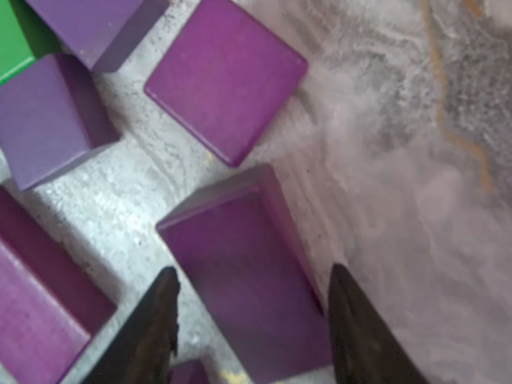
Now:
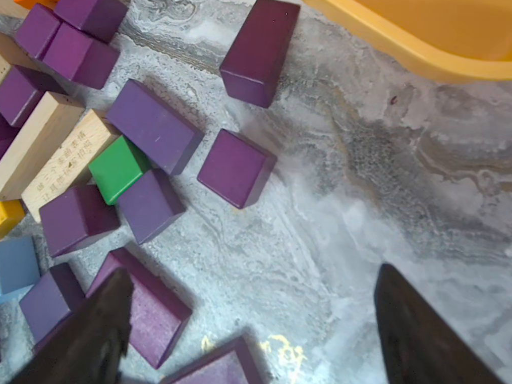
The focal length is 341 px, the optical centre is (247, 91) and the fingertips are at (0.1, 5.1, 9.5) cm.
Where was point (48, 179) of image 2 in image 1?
out of view
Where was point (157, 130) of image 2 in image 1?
out of view
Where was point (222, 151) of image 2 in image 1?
[200, 37]
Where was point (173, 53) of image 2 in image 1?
out of view
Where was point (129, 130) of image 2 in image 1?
out of view
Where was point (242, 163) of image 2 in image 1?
[237, 64]
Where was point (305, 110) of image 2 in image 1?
out of view
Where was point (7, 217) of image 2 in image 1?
out of view
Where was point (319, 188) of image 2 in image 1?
[379, 137]
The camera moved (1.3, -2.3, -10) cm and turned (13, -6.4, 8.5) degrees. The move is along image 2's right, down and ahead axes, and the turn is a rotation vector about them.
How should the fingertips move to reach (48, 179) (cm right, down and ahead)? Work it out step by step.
In image 1: out of view, so can't triangulate
Depth by eye ~ 22.9 cm
Right of the camera ~ -13.4 cm
Down from the camera ~ 5.5 cm
Offset = (right, down, depth) - fingertips = (-13.4, 5.5, 22.9) - (0.1, 5.1, 9.5) = (-13.5, 0.4, 13.4) cm
Between the fingers? no
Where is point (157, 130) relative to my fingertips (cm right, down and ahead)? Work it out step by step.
In image 1: out of view, so can't triangulate
Depth by eye ~ 21.2 cm
Right of the camera = (x - centre x) * depth / focal length = (157 - 247) * 21.2 / 341 = -5.6 cm
Down from the camera = (y - centre y) * depth / focal length = (130 - 91) * 21.2 / 341 = 2.4 cm
Offset = (right, down, depth) - fingertips = (-5.6, 2.4, 21.2) - (0.1, 5.1, 9.5) = (-5.7, -2.7, 11.7) cm
Between the fingers? no
